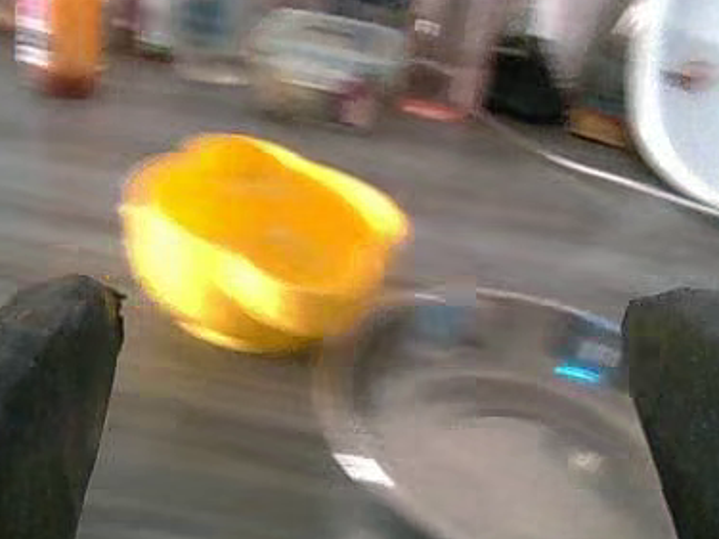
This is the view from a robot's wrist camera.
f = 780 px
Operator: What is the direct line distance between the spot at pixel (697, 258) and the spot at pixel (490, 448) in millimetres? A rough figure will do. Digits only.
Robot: 290
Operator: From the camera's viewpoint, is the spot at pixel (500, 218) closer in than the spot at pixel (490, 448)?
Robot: No
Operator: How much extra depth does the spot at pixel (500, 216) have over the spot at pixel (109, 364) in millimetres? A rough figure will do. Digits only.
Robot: 406
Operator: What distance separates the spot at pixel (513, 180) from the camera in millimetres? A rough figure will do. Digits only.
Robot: 571
